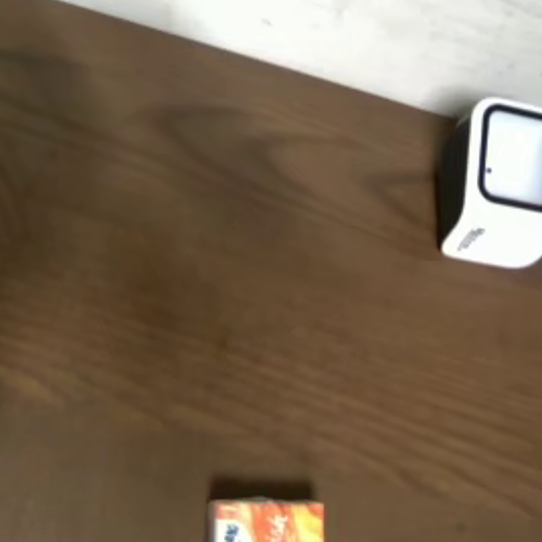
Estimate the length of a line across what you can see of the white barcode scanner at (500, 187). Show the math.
True size ≈ 14.0 cm
Edges: (496, 265), (505, 99)
Apparent size = √((505 − 496)² + (265 − 99)²) = 166 px
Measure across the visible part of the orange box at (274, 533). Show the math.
True size ≈ 6.9 cm
Edges: (213, 533), (322, 533)
Apparent size = 322 − 213 = 109 px
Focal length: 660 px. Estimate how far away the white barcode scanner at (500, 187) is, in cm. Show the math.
Depth = focal length × true size ÷ apparent size = 660 × 14.0 ÷ 166 = 55.7 cm
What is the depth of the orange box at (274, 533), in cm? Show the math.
Depth = focal length × true size ÷ apparent size = 660 × 6.9 ÷ 109 = 41.8 cm
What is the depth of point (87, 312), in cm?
48.1
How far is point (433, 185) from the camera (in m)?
0.604
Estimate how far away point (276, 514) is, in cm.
41.1
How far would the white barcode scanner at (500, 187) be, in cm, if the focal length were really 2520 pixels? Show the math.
Depth = focal length × true size ÷ apparent size = 2520 × 14.0 ÷ 166 = 212.5 cm
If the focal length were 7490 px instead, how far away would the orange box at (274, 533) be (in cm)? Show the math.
Depth = focal length × true size ÷ apparent size = 7490 × 6.9 ÷ 109 = 474.1 cm
